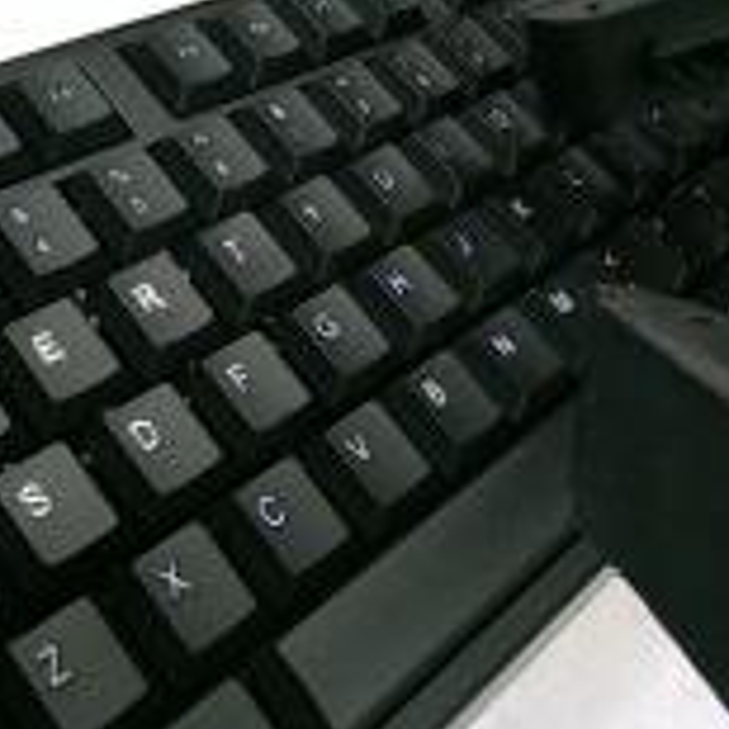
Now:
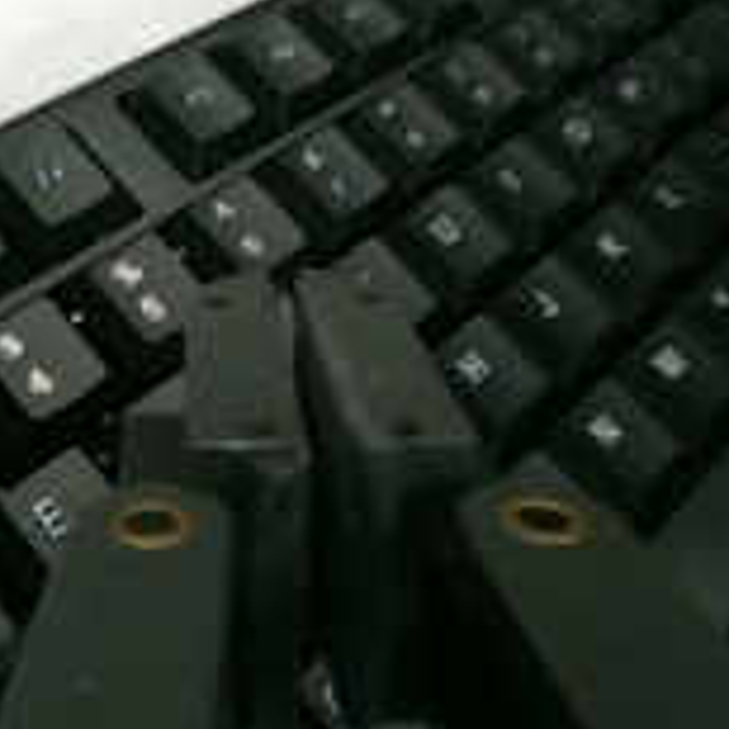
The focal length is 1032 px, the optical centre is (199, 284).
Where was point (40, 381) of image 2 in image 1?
[42, 246]
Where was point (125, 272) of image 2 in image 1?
[118, 175]
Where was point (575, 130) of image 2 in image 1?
[497, 117]
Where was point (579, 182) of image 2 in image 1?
[500, 157]
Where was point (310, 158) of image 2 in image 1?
[275, 109]
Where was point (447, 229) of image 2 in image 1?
[385, 178]
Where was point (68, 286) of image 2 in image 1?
[71, 180]
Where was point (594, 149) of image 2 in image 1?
[513, 133]
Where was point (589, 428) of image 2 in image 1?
[489, 340]
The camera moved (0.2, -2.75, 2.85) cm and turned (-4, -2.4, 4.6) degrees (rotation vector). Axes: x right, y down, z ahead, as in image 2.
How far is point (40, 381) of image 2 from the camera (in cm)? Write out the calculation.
Match in image 1: (42, 246)
Lens distortion: small
With the camera's turn undone = (42, 246) rotated by (4, 2.4, -4.6) degrees = (80, 185)
Parallax in y = 185 − 381 = -196 px
Pixels from centre = 185 − 284 = -99 px
Depth = (focal length × move down − pixels from centre × move ahead) / parallax = (1032 × (-2.75) − (-99) × 2.85) / (-196) = (-2838 − (-282.15)) / (-196) = -2555.85 / (-196) = 13.0 cm
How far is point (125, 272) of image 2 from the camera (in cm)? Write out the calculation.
Match in image 1: (118, 175)
Lens distortion: small
With the camera's turn undone = (118, 175) rotated by (4, 2.4, -4.6) degrees = (149, 107)
Parallax in y = 107 − 272 = -165 px
Pixels from centre = 107 − 284 = -177 px
Depth = (focal length × move down − pixels from centre × move ahead) / parallax = (1032 × (-2.75) − (-177) × 2.85) / (-165) = (-2838 − (-504.45)) / (-165) = -2333.55 / (-165) = 14.1 cm
